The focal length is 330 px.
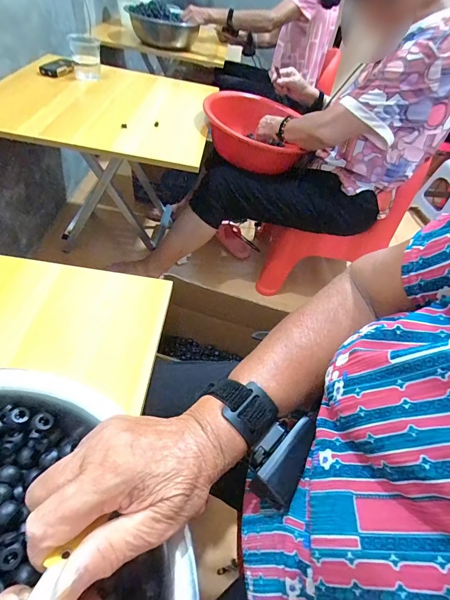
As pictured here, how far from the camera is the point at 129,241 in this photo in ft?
4.32

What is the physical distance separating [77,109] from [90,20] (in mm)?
538

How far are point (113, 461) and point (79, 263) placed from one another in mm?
1223

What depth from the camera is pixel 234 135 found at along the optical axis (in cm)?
86.3

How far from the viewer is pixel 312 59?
4.909 feet

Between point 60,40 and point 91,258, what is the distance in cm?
73.6

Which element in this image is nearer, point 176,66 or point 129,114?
point 129,114

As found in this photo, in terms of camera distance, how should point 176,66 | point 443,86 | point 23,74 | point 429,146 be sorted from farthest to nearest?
point 176,66 → point 23,74 → point 429,146 → point 443,86

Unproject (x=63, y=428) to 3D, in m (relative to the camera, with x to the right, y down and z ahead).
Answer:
(-0.144, 0.115, 0.298)

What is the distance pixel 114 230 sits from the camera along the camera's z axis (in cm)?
129.6

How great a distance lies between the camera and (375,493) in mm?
197

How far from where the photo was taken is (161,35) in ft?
4.33

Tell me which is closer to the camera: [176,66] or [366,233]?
[366,233]

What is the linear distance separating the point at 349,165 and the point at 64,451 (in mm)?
896

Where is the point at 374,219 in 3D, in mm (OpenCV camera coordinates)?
(439, -237, 975)

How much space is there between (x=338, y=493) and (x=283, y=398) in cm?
7.7

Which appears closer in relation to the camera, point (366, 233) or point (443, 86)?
point (443, 86)

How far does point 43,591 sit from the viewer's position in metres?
0.17

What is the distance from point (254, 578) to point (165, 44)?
1.69 m

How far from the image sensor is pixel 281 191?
0.97 meters

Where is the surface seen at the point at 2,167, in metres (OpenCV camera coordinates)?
(-0.639, -0.382, 0.957)

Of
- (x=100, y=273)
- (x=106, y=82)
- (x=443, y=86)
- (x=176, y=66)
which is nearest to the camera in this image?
(x=100, y=273)

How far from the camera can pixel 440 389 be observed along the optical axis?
169 mm
